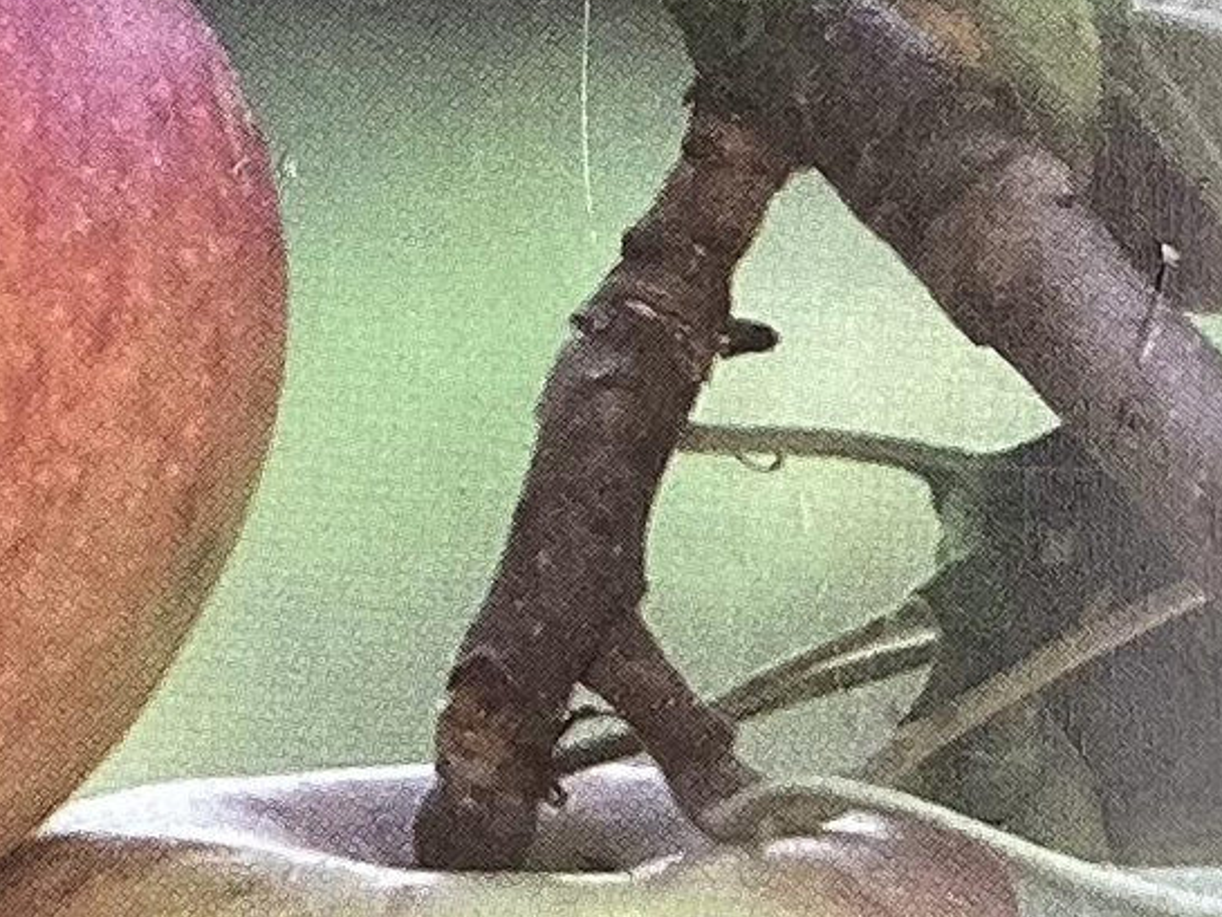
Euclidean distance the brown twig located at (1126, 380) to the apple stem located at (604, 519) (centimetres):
3
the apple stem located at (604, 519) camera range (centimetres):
26
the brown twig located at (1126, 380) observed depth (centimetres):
24
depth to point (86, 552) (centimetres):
23
